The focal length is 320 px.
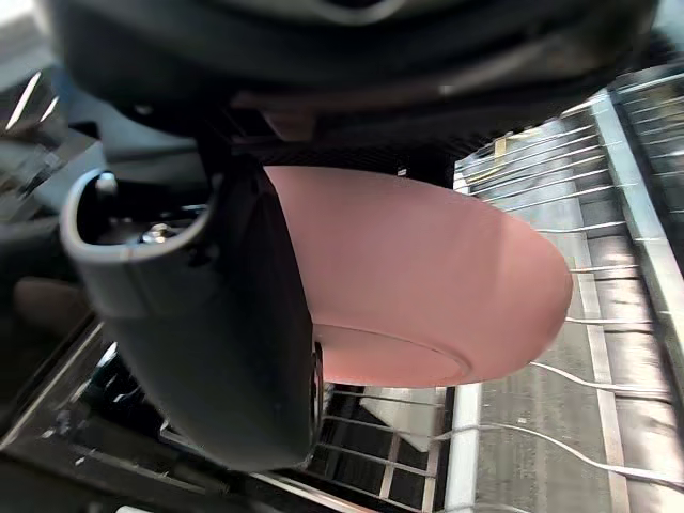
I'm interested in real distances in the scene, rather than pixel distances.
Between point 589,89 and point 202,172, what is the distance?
0.210ft

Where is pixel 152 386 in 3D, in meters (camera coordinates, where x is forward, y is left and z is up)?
(0.058, 0.035, -0.022)

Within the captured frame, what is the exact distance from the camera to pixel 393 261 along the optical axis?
0.312ft

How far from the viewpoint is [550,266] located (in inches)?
4.35

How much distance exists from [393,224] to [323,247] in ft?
0.07

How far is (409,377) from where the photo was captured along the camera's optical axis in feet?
0.57

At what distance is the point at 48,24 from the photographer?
1.58 inches

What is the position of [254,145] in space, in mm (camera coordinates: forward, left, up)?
(62, 18, 23)

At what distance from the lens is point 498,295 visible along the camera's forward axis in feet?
0.34

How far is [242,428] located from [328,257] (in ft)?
0.15

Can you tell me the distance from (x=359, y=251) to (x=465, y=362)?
0.07 metres

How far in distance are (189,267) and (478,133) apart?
2.22 inches

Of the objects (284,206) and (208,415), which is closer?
(208,415)

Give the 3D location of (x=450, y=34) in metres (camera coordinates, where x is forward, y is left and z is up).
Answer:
(0.043, -0.014, 0.031)

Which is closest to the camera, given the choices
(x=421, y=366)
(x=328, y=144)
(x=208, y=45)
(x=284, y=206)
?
(x=208, y=45)

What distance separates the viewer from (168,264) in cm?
4.5

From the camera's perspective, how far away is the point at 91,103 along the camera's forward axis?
4.7 centimetres

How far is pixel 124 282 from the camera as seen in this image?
0.146 ft

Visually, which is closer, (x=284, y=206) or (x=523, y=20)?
(x=523, y=20)

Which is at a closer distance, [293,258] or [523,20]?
[523,20]

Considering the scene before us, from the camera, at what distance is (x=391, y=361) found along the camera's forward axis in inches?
6.16

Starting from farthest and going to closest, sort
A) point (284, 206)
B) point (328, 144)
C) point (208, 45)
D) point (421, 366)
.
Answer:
point (421, 366) → point (284, 206) → point (328, 144) → point (208, 45)

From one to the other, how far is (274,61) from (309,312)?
0.07 m
